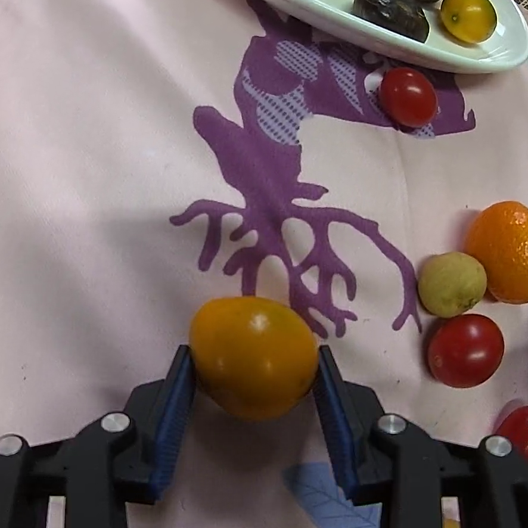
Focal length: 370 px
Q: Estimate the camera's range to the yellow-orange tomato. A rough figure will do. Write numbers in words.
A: four inches
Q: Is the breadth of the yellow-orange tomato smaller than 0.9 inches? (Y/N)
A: N
